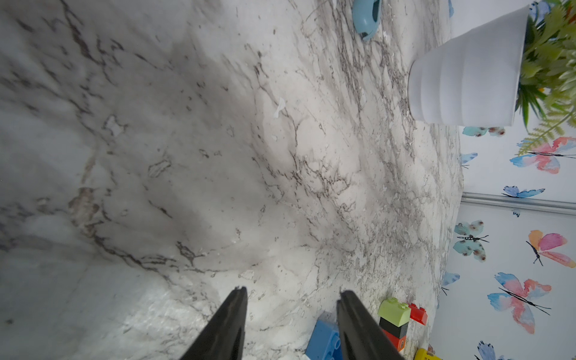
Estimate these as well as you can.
Seen from the wrist camera, the blue brick located at x=322, y=349 is offset from the fingertips by 0.031 m right.
The axial distance from the jaws to the blue brick located at x=322, y=349 is 0.042 m.
The vertical component of the blue brick located at x=322, y=349's offset from the gripper axis, in the wrist image, is 0.129 m down.
